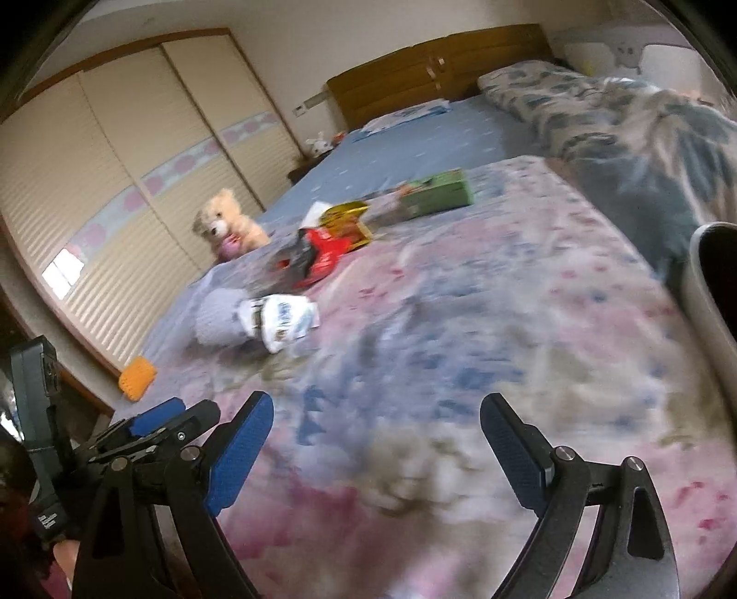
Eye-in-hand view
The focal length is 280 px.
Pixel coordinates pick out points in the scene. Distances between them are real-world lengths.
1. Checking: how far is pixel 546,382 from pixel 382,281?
17.4 centimetres
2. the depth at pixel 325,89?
181.4 centimetres
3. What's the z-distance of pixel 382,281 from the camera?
26.5 centimetres
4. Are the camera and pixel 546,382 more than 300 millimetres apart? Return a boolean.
false
